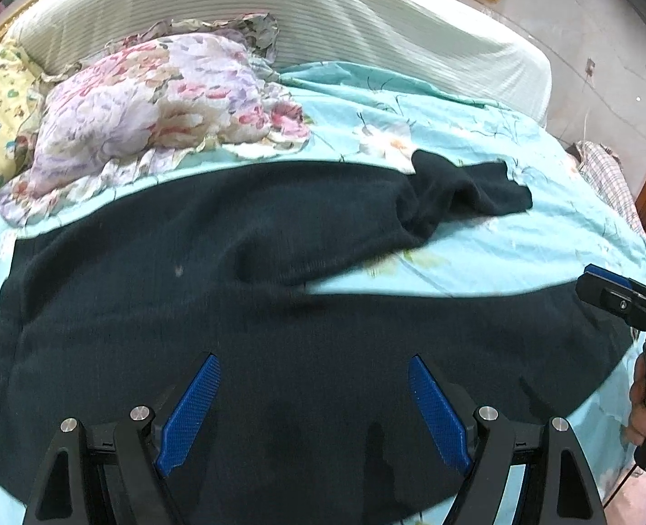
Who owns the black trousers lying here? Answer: Can't tell from the photo.
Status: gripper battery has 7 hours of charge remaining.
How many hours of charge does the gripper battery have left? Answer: The gripper battery has 7 hours of charge left.
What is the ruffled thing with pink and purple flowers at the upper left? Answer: It is a pillow with a ruffled edge.
What's the range from the camera to the floral pillow at (152, 111), in centimetres? Answer in a sentence. Answer: From the lens, the floral pillow at (152, 111) is about 26.3 centimetres away.
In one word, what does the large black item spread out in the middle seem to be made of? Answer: Fabric
